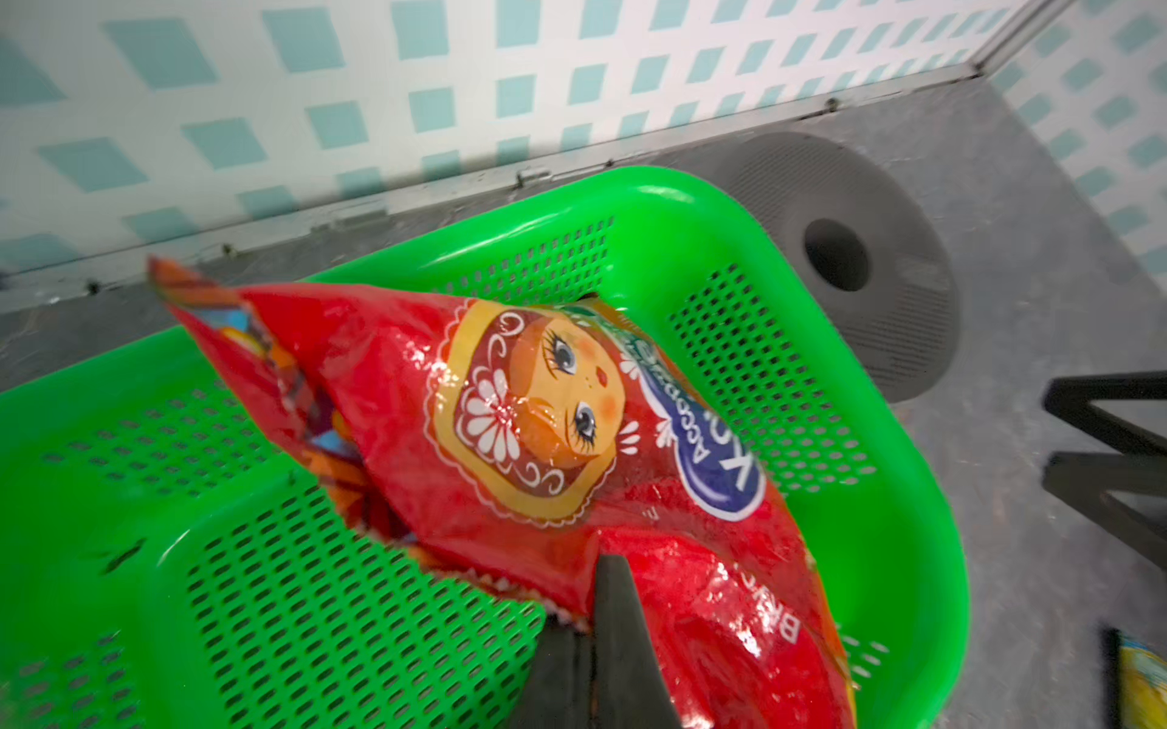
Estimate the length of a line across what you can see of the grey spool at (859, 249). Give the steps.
Real size ≈ 19.5 cm
Edge pixels: (766, 134), (950, 361)
Size in pixels = √((950 - 766)² + (361 - 134)²) = 292 px
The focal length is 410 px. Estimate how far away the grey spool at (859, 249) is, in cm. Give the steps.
Distance = focal length · real size / size in pixels = 410 · 19.5 / 292 = 27.4 cm
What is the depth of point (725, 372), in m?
0.265
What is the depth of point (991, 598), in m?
0.294
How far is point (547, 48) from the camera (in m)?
0.282
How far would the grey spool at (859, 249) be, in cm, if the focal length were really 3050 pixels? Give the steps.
Distance = focal length · real size / size in pixels = 3050 · 19.5 / 292 = 203.7 cm
